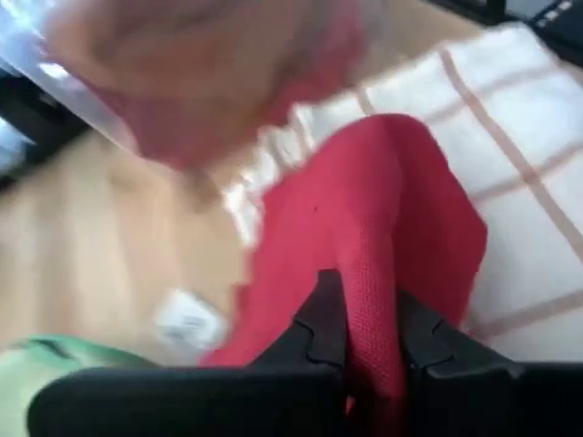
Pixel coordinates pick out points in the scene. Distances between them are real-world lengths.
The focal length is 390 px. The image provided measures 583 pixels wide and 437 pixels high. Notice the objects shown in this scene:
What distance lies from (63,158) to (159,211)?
192 millimetres

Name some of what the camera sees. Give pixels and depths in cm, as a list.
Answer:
- red towel (385,243): 9.2 cm

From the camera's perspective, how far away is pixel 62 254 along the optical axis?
1.108ft

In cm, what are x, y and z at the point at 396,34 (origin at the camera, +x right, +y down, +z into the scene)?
(8.7, -15.2, 32.1)

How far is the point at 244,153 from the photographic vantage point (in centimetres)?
31.2

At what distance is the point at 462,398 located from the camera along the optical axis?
0.146 ft

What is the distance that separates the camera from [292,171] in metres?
0.25

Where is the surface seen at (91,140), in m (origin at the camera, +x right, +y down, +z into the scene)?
(-0.212, -0.083, 0.432)

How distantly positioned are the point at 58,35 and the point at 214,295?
0.17 meters

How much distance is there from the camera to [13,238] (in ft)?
1.26

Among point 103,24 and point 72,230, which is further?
point 72,230

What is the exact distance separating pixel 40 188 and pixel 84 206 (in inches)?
3.50

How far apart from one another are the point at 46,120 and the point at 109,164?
3.91 inches

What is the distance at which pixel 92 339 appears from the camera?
0.890 ft

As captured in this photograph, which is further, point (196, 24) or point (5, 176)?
point (5, 176)

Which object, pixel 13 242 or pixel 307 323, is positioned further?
pixel 13 242

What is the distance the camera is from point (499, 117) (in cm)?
21.6

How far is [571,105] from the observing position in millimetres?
197
